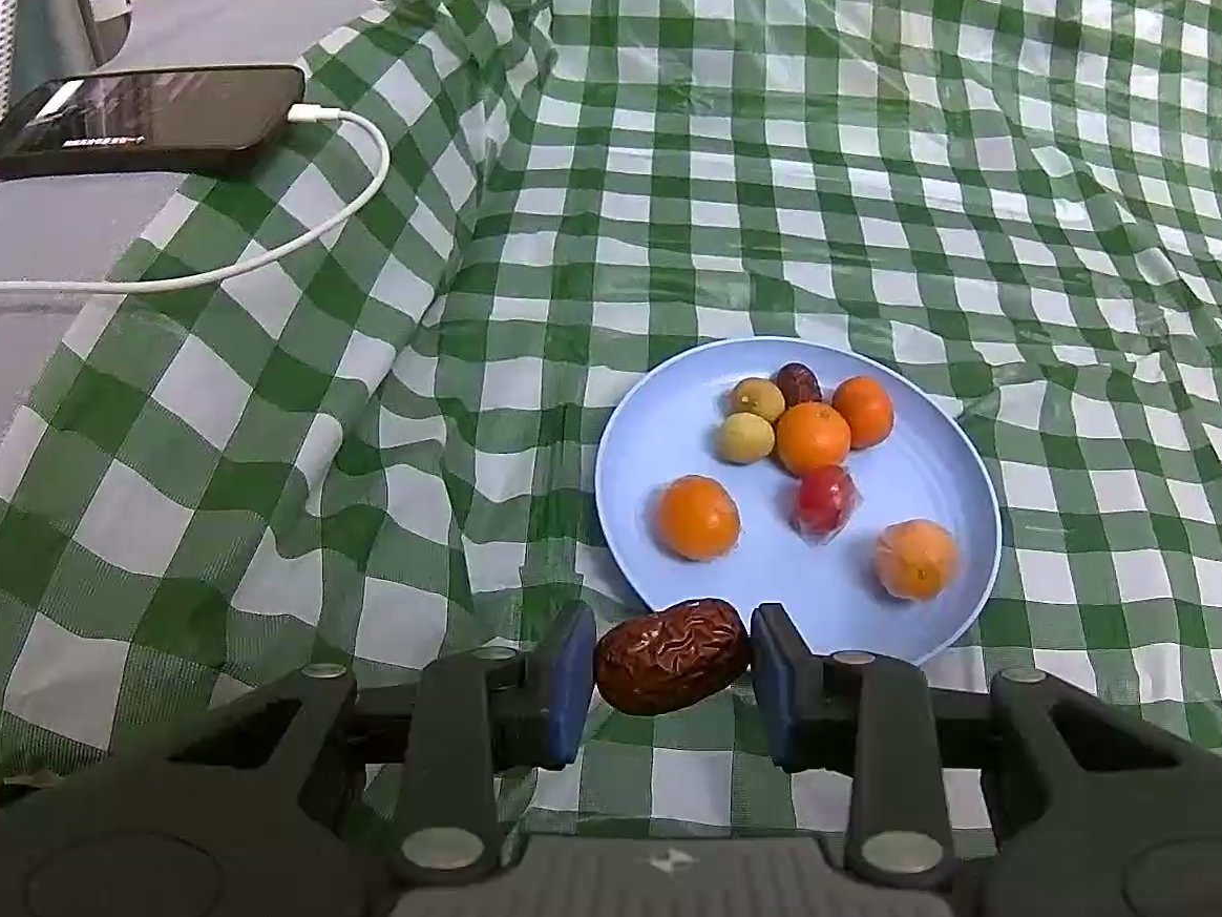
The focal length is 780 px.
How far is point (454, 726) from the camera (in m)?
0.08
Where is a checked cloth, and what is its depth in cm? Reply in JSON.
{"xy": [964, 151], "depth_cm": 61.1}
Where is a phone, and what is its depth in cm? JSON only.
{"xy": [145, 122], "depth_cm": 26.6}
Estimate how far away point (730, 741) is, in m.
0.30
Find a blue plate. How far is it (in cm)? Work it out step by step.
Pixel: (974, 487)
Edge pixels: (600, 440), (1000, 544)
Size in the image = √((1000 − 600)² + (544 − 440)²) = 413 px
True size ≈ 20.3 cm
Depth = focal length × true size ÷ size in the image = 780 × 20.3 ÷ 413 = 38.3 cm
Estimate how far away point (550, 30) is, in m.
0.57
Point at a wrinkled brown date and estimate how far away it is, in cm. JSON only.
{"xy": [672, 658], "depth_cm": 13.7}
